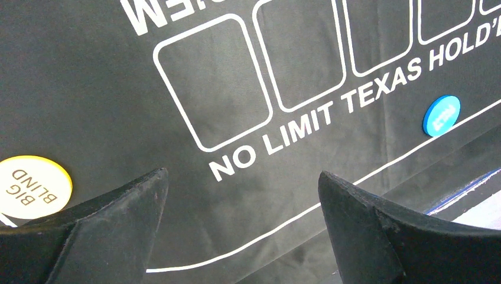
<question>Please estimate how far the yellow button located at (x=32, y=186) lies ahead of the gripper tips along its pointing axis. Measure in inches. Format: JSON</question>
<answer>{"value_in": 0.4}</answer>
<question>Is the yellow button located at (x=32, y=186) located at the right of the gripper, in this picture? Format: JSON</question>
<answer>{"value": false}</answer>
